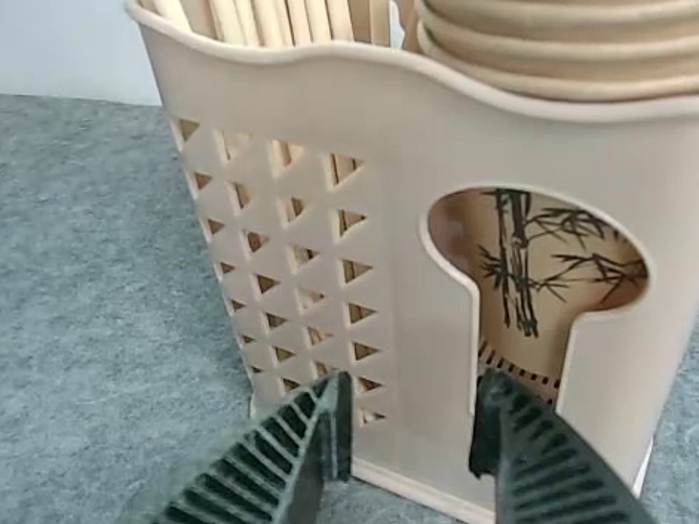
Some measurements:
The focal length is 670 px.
In this photo, of the basket at [527, 128] and the spot at pixel [89, 435], the more distant one is the spot at pixel [89, 435].
The z-distance from the camera to the spot at pixel [371, 503] is 23 centimetres.
Of the spot at pixel [218, 183] and the spot at pixel [622, 337], the lower depth value goes to the spot at pixel [622, 337].
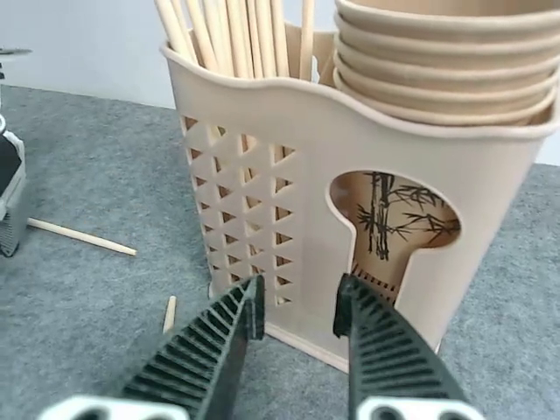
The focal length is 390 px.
In this photo, of the basket at [262, 175] and the spot at pixel [83, 267], the more distant one is the spot at pixel [83, 267].
The z-distance from the camera to the spot at pixel [539, 330] is 24 centimetres.
Of the spot at pixel [124, 143] and the spot at pixel [542, 272], the lower depth value goes to the spot at pixel [542, 272].
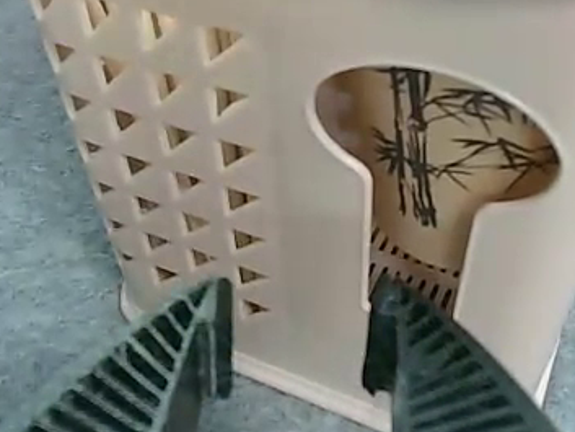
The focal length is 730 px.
In this photo, of the spot at pixel [416, 238] and the spot at pixel [39, 149], the more distant one is the spot at pixel [39, 149].
The z-distance from the camera to the basket at [215, 108] is 17 centimetres.
Of the spot at pixel [8, 51] and the spot at pixel [481, 149], the lower depth value goes to the spot at pixel [481, 149].
